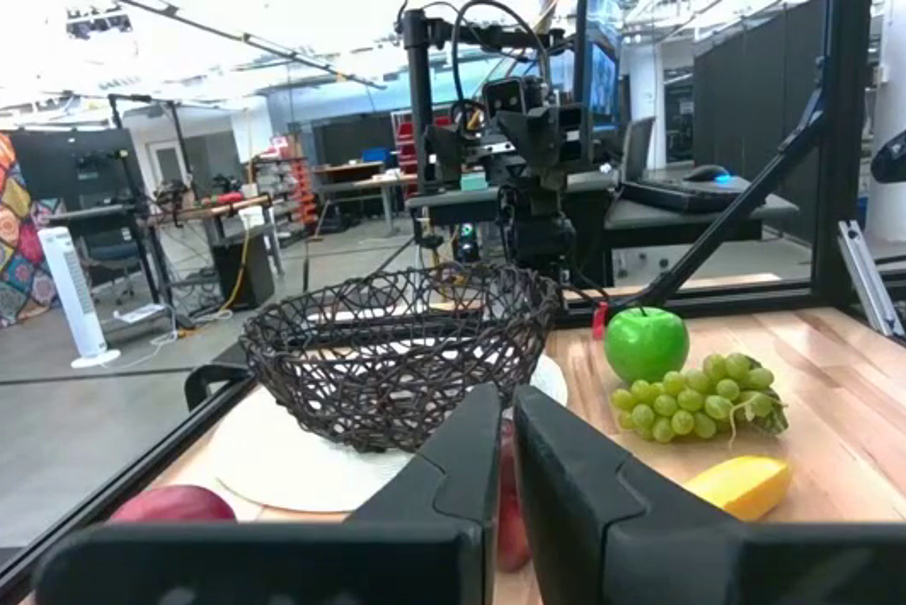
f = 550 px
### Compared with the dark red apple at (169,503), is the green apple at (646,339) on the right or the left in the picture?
right

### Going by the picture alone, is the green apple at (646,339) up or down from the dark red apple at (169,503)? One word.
up

